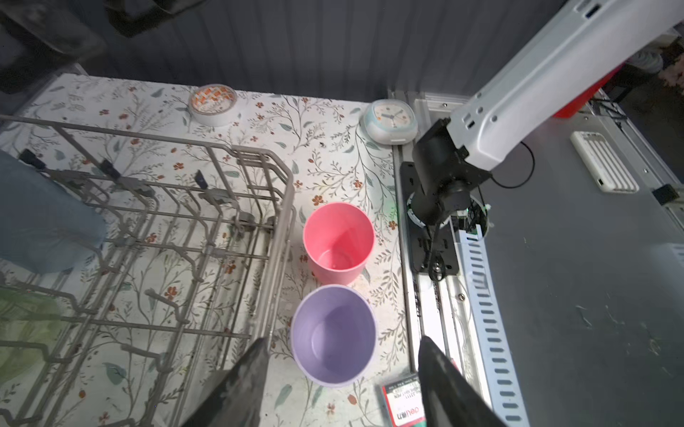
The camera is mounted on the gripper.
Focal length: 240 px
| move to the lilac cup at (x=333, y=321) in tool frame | Left 0.9 centimetres, down 16.9 centimetres and forward 15.9 centimetres. |
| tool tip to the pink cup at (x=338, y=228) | 23.5 centimetres. |
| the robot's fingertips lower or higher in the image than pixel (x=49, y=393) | Higher. |
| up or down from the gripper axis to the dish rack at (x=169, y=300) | Down. |
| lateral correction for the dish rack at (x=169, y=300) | Left 22.3 centimetres. |
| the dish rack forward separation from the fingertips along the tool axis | 17.4 centimetres. |
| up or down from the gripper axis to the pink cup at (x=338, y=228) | Down. |
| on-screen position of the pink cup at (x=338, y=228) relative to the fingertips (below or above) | Above. |
